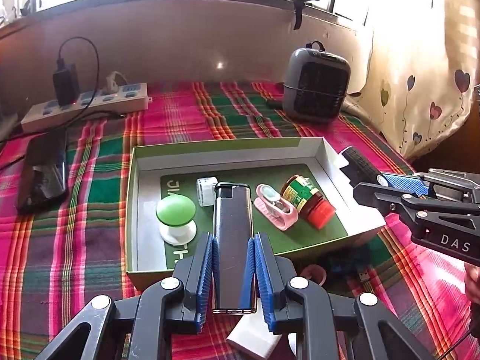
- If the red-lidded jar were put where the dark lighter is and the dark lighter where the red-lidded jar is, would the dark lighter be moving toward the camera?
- no
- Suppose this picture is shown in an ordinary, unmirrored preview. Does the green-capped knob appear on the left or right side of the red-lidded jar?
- left
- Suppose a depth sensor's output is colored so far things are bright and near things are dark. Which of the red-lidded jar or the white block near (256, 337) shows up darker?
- the white block
